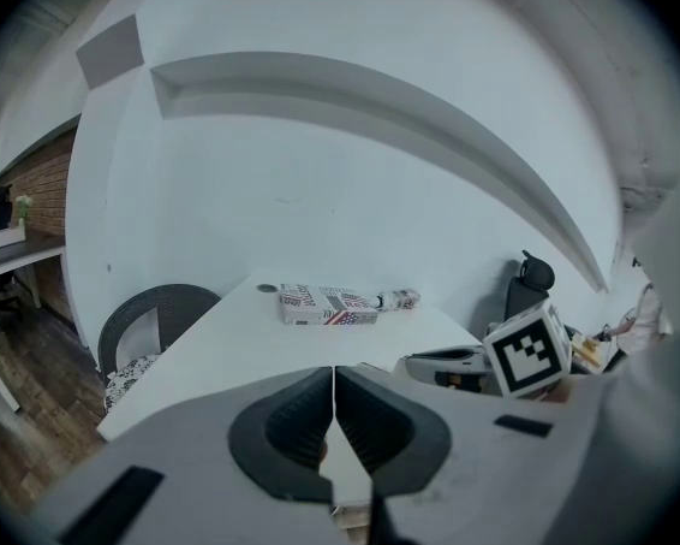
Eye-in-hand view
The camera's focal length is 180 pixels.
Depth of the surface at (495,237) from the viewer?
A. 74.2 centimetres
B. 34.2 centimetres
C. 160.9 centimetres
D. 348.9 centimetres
A
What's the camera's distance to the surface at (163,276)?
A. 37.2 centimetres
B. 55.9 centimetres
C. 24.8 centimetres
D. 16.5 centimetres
B
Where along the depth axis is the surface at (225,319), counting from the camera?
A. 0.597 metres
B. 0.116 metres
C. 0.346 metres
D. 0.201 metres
C
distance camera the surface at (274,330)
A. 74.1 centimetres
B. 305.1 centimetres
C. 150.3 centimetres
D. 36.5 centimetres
D
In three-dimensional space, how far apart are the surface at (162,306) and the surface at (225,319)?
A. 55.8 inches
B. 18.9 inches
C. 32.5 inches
B
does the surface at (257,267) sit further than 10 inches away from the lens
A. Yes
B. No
A
